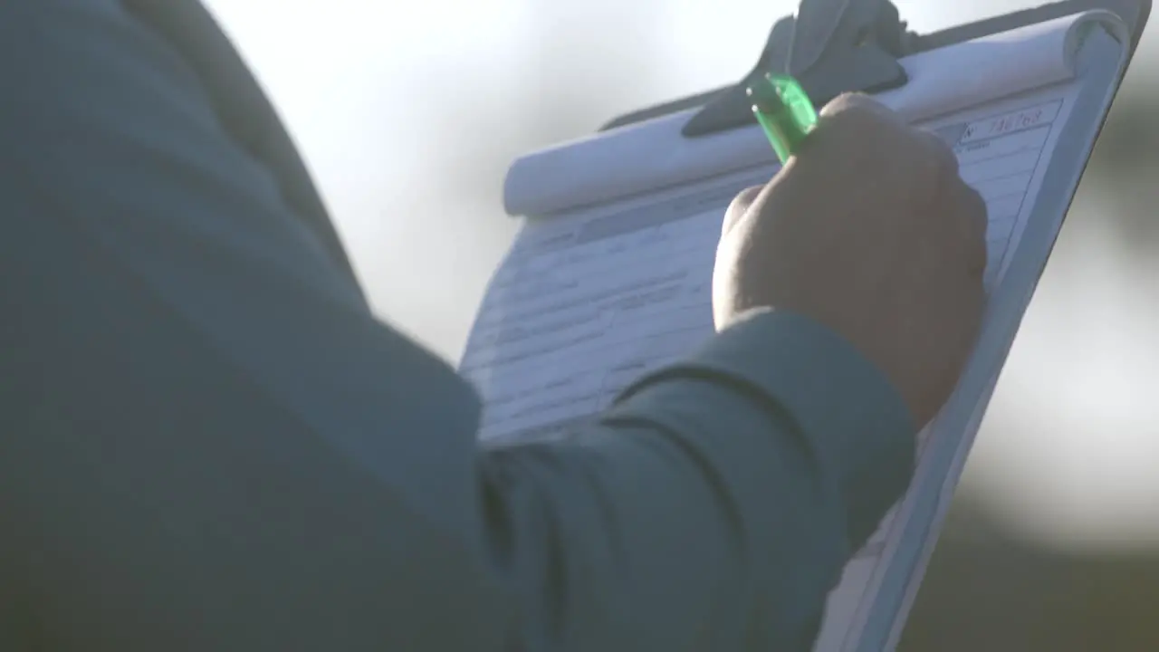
Q1. Along the viewing direction, how far away is the green pen? No need to be exact.
A1. 852 millimeters

